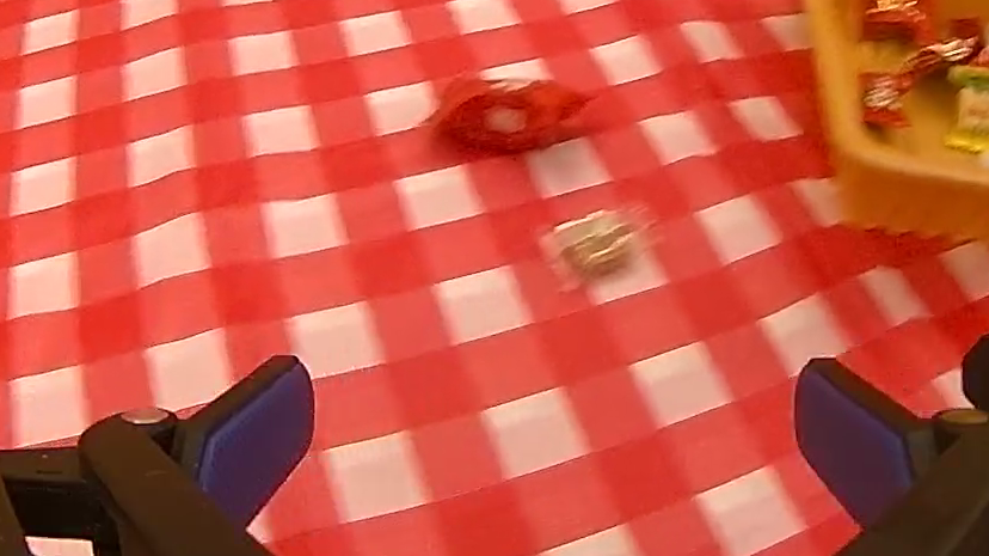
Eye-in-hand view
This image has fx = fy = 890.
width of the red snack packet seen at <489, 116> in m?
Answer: 0.031 m.
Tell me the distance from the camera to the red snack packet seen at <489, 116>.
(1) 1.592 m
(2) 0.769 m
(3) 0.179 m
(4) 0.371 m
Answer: 4
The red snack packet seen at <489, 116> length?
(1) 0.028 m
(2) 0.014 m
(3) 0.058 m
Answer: 3
